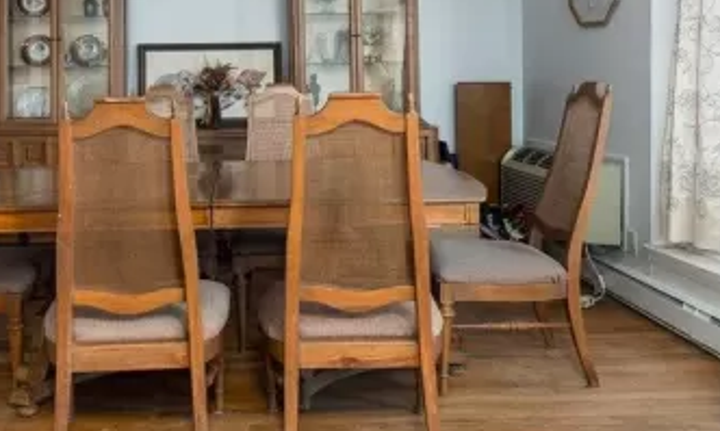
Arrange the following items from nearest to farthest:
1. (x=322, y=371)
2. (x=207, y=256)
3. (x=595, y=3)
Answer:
(x=322, y=371) < (x=207, y=256) < (x=595, y=3)

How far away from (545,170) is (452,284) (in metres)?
1.84

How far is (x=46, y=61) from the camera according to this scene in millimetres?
4469

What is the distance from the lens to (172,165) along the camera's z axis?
199cm

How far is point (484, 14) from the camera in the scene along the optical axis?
203 inches

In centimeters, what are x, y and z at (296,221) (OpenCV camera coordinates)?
(-17, 1, 209)

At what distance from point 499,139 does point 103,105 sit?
346 centimetres

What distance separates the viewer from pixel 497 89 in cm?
506

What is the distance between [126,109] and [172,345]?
0.64 metres

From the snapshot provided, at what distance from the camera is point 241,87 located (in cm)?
452

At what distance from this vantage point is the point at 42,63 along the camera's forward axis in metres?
4.48

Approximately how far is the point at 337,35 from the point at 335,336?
286cm

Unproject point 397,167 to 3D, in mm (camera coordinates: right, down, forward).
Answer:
(88, -125, 2105)

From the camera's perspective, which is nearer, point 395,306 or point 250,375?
point 395,306

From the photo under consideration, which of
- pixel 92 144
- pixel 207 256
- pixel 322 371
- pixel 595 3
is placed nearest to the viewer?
pixel 92 144

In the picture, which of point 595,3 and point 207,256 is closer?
point 207,256

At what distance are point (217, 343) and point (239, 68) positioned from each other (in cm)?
283

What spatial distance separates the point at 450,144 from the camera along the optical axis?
5.13 meters

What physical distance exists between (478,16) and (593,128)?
2.49 meters

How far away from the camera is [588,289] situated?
4373 millimetres

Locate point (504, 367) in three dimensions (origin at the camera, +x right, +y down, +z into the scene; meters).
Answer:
(0.50, 0.54, 3.21)

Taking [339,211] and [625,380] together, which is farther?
[625,380]

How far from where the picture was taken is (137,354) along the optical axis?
214 centimetres
